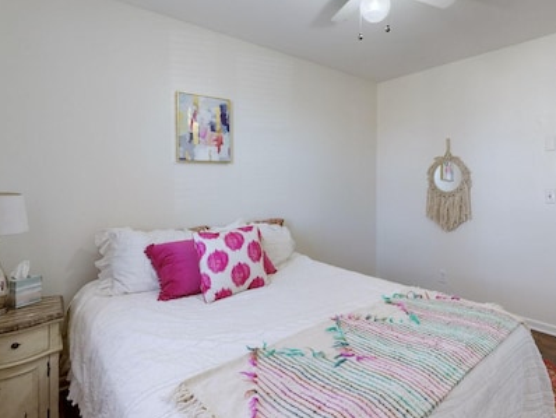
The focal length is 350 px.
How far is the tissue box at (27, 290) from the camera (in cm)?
170.7
